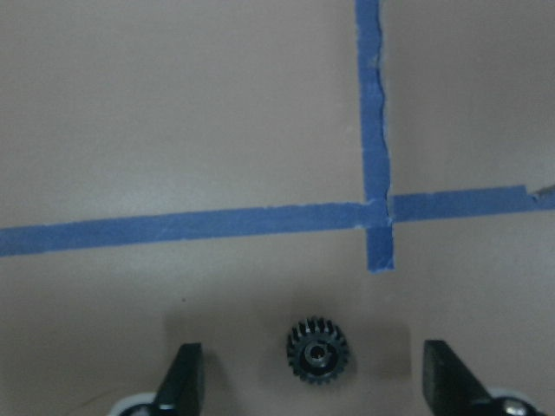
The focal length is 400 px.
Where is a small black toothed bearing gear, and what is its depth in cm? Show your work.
Pixel: (316, 344)
Opposite edges: (302, 321), (331, 379)
Apparent span = √((331 − 302)² + (379 − 321)²) = 65 px
Actual span ≈ 2.3 cm
Distance from the camera = focal length × actual span ÷ apparent span = 400 × 2.3 ÷ 65 = 14.2 cm
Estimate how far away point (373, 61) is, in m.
0.141
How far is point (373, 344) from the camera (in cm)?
15.2
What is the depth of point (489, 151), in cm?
14.5
